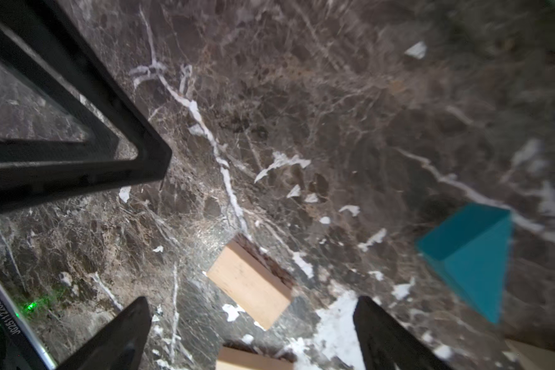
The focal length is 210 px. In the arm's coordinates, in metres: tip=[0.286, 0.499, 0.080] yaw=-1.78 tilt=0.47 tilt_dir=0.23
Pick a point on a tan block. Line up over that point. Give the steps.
Tan block: at (254, 288)
Going straight down, the gripper lands at: (272, 254)
Gap right in the image ≈ -0.011 m
Gap up in the image ≈ -0.019 m
Image right, in the arm's axes = (cos(yaw), sin(yaw)) = (cos(-1.78), sin(-1.78)) = (-0.208, -0.978)
Image up, in the arm's axes = (-sin(yaw), cos(yaw)) = (0.978, -0.208)
Move = gap right × image right + gap up × image up = -0.011 × (-0.208, -0.978) + (-0.019) × (0.978, -0.208) = (-0.016, 0.015) m
Target = tip + move = (0.286, 0.499) + (-0.016, 0.015) = (0.270, 0.514) m
Distance to move = √((-0.016)² + 0.015²) = 0.022 m
Lined up to begin with (within 0.02 m)? 0.022 ≥ 0.02, so no
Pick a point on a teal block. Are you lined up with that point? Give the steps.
Teal block: at (464, 249)
Going straight down, the gripper lands at: (272, 254)
Gap right in the image ≈ 0.105 m
Gap up in the image ≈ 0.021 m
Image right, in the arm's axes = (cos(yaw), sin(yaw)) = (cos(-1.78), sin(-1.78)) = (-0.208, -0.978)
Image up, in the arm's axes = (-sin(yaw), cos(yaw)) = (0.978, -0.208)
Move = gap right × image right + gap up × image up = 0.105 × (-0.208, -0.978) + 0.021 × (0.978, -0.208) = (-0.001, -0.107) m
Target = tip + move = (0.286, 0.499) + (-0.001, -0.107) = (0.285, 0.392) m
Distance to move = √((-0.001)² + (-0.107)²) = 0.107 m
Lined up (within 0.02 m)? 0.107 ≥ 0.02, so no
